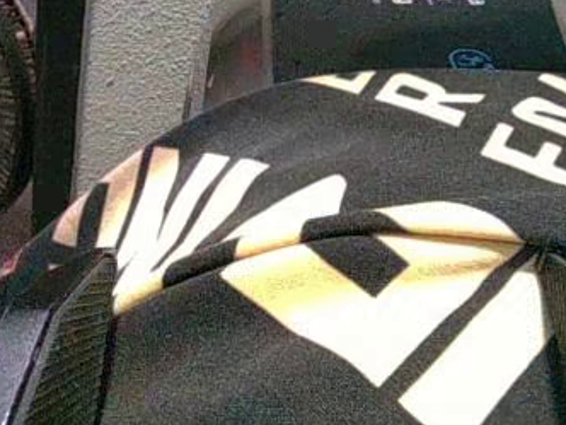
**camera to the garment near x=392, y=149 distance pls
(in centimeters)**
12.8 cm.

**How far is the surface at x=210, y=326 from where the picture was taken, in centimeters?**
That's 10.6 cm.

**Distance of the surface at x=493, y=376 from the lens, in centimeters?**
About 10.1 cm.

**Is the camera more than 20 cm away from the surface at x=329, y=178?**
no

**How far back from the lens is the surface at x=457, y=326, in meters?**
The camera is 0.104 m from the surface at x=457, y=326.

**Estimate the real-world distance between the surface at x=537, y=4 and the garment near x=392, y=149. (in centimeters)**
13.2 cm

